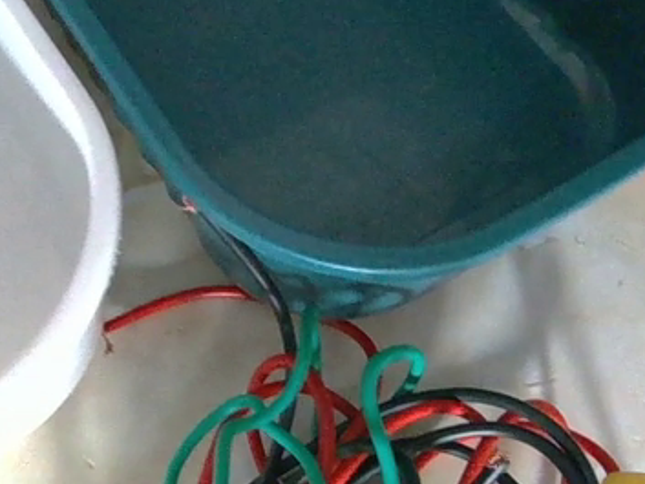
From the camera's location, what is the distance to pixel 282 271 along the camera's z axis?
0.15m

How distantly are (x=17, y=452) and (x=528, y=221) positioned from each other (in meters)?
0.13

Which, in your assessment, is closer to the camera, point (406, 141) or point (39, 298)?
point (39, 298)

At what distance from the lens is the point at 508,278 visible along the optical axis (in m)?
0.21

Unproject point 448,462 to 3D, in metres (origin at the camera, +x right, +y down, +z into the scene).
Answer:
(0.031, 0.056, 0.186)

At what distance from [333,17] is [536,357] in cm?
12.5

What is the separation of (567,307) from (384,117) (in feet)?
0.25

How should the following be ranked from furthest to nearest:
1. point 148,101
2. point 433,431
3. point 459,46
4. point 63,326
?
point 459,46
point 433,431
point 148,101
point 63,326

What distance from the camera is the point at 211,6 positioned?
0.780ft

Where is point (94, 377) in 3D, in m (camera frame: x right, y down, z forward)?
(-0.060, 0.036, 0.183)

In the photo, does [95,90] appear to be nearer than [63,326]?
No

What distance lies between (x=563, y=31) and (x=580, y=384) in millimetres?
117

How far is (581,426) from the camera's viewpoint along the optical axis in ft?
0.65

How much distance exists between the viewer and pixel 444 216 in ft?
0.71

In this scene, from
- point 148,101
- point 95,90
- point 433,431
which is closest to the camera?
point 148,101

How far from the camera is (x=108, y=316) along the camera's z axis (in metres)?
0.19

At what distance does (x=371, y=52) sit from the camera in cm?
23.8

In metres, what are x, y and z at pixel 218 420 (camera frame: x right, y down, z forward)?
(-0.022, 0.038, 0.153)

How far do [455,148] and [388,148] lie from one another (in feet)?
0.07

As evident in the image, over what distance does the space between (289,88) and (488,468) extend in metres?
0.12

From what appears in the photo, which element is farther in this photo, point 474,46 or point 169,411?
point 474,46

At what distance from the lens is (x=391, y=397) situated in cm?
17.4

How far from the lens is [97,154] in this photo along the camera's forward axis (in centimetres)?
13.7
